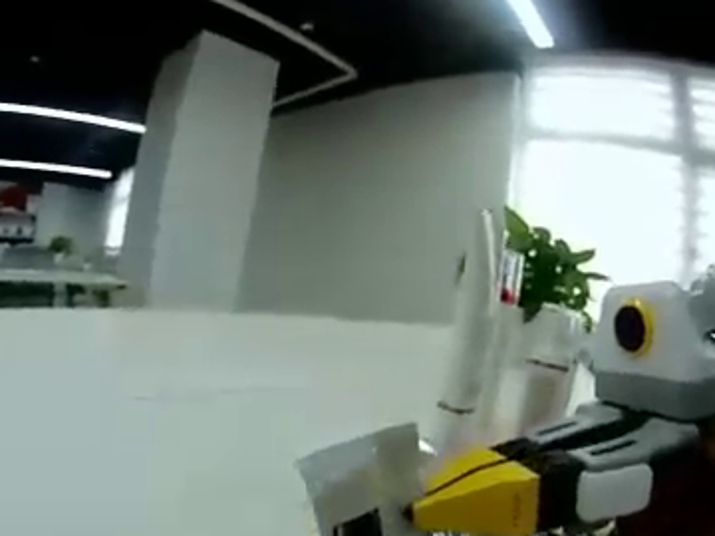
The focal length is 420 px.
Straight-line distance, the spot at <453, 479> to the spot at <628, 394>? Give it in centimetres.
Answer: Approximately 10.9 centimetres.
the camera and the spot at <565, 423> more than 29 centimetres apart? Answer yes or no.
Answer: No.
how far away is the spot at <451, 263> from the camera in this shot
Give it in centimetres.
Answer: Approximately 269.0 centimetres.
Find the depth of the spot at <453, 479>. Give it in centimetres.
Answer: Approximately 14.1 centimetres.
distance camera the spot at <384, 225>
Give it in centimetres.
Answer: Approximately 306.2 centimetres.
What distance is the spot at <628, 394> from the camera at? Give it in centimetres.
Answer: Approximately 17.4 centimetres.
